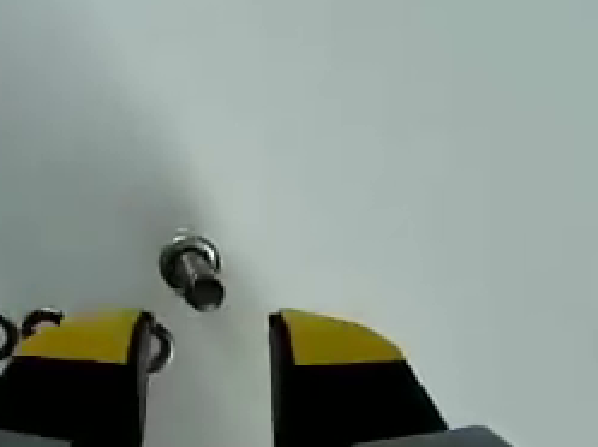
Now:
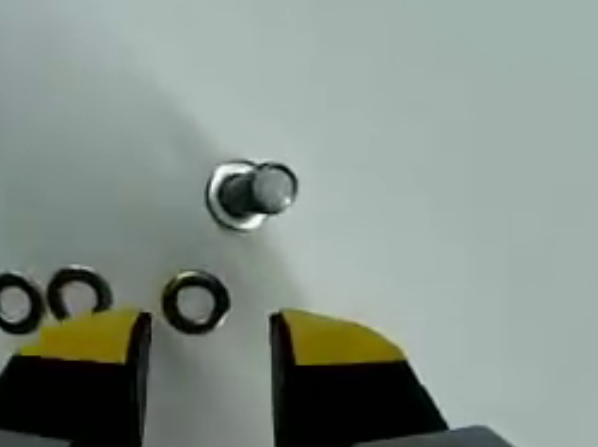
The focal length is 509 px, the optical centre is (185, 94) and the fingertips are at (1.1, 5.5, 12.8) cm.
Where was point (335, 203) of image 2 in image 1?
[311, 240]
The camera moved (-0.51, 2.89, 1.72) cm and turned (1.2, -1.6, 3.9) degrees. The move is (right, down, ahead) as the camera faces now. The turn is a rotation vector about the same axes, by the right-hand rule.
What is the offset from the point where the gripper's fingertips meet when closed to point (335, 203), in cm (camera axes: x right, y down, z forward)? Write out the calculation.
In image 1: (311, 240)
Lens distortion: too large to triangulate
Depth ≈ 14.6 cm
Right of the camera ≈ 4.5 cm
Down from the camera ≈ 3.3 cm
Offset = (right, down, depth) - fingertips = (4.5, 3.3, 14.6) - (1.1, 5.5, 12.8) = (3.4, -2.2, 1.8) cm
Would the fingertips close on that exact spot? no
